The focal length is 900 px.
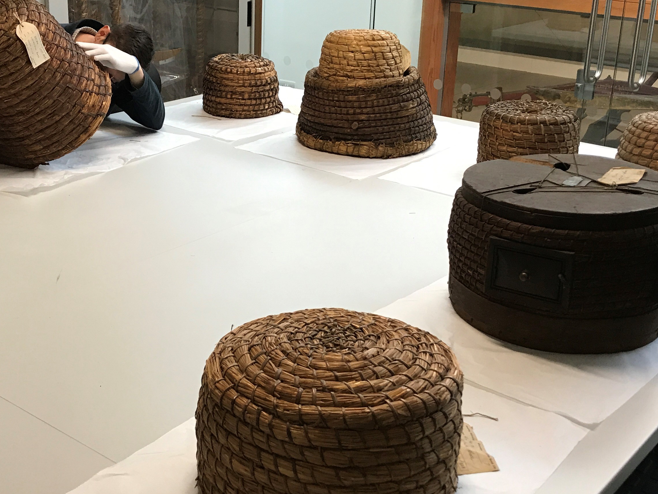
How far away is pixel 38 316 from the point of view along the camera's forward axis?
1.38 metres

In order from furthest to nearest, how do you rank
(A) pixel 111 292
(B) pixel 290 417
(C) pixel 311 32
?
(C) pixel 311 32
(A) pixel 111 292
(B) pixel 290 417

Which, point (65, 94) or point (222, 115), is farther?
point (222, 115)

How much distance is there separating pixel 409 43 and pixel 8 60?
2.47 m

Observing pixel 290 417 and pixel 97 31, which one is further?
pixel 97 31

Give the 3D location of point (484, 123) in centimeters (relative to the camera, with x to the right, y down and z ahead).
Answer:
(34, -28, 203)

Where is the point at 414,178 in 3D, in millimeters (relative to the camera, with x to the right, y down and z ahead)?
(198, -161, 2129)

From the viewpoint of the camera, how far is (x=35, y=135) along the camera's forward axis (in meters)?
1.96

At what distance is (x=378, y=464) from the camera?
0.87m

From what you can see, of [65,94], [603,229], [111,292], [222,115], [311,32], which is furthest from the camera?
[311,32]

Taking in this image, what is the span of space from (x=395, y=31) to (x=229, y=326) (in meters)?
2.96

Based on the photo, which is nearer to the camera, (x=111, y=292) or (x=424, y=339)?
(x=424, y=339)

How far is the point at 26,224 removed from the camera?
174 cm

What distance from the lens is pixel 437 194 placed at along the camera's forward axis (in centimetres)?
203

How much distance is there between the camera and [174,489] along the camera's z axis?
0.99m

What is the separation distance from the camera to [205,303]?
145 centimetres

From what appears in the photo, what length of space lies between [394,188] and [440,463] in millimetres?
1184

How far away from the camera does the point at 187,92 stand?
3473 millimetres

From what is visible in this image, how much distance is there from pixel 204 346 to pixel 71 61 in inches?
37.4

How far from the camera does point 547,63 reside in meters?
3.74

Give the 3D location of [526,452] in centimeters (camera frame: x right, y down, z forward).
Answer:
(23, 24, 109)

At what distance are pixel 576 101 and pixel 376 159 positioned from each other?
170 centimetres

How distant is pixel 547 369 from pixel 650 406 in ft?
0.46
